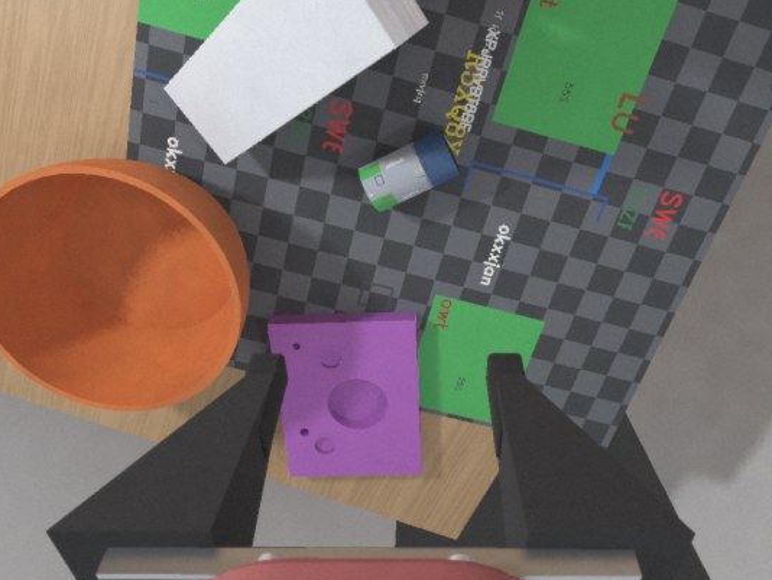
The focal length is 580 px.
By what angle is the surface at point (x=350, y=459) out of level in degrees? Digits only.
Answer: 0
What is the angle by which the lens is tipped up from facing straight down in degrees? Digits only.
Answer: 27
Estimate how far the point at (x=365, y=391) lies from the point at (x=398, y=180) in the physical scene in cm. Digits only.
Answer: 19
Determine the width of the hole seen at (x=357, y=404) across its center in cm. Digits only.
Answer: 5
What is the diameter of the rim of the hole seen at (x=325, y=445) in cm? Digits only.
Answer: 2
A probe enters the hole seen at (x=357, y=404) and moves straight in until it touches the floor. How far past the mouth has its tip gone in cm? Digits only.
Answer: 1
